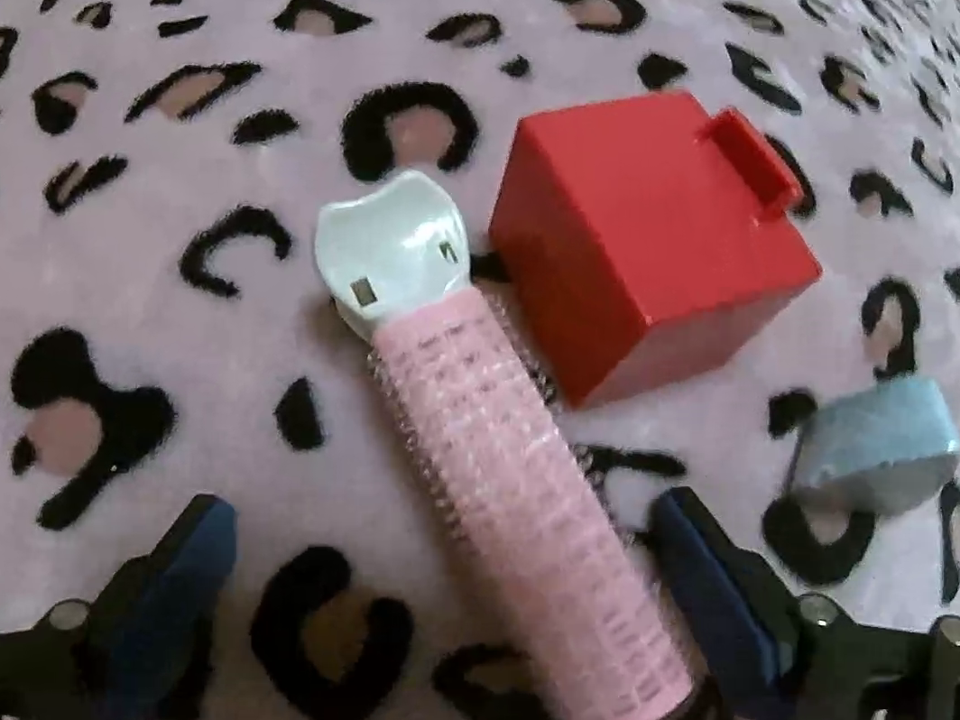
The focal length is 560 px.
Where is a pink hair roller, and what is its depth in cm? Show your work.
Location: (486, 445)
Opposite edges: (434, 493), (558, 430)
Size in the image = √((558 − 434)² + (493 − 430)²) = 139 px
Real size ≈ 2.2 cm
Depth = focal length × real size / size in the image = 560 × 2.2 / 139 = 8.9 cm
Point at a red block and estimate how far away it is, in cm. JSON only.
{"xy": [641, 233], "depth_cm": 8.7}
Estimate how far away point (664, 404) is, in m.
0.112
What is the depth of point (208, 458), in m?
0.103
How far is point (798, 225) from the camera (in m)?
0.135
